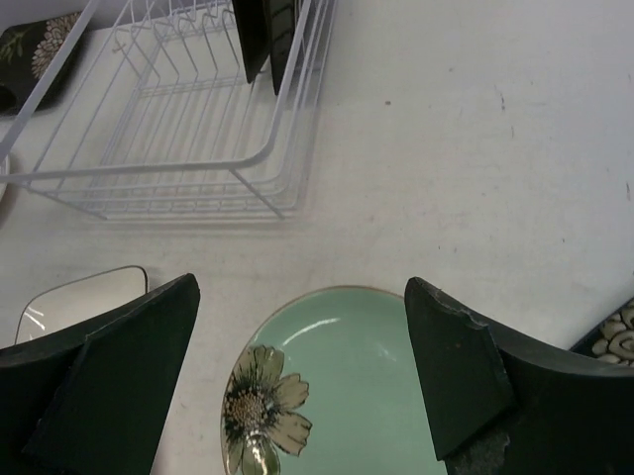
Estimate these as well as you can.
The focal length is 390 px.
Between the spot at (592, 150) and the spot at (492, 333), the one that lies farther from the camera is the spot at (592, 150).
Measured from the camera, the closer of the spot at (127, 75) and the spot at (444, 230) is the spot at (444, 230).
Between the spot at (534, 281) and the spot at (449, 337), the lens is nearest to the spot at (449, 337).
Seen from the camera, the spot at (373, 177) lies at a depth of thirty-eight centimetres.
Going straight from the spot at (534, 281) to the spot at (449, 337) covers twenty-four centimetres.
